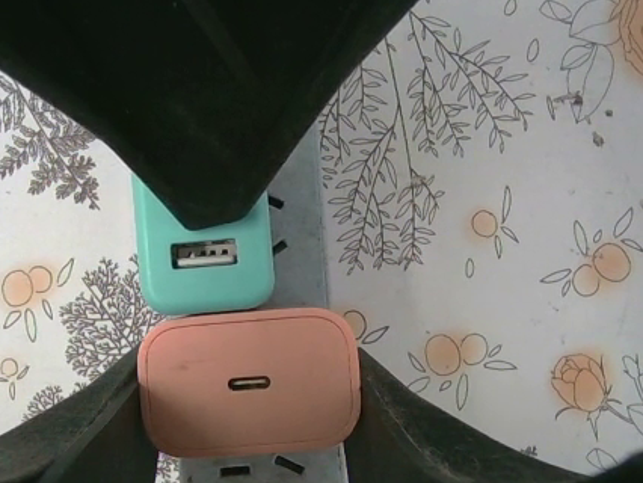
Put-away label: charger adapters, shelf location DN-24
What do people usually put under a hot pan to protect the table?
a trivet
Distance of the spot at (636, 196) from the lens? Answer in metres. Number only.
0.199
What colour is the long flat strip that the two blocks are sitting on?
grey
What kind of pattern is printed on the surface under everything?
plants and flowers
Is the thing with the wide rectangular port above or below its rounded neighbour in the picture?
above
Between the spot at (314, 192) and the spot at (399, 142), how much farther out is the latter? Answer in metres. Number only.
0.033
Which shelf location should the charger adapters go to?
DN-24
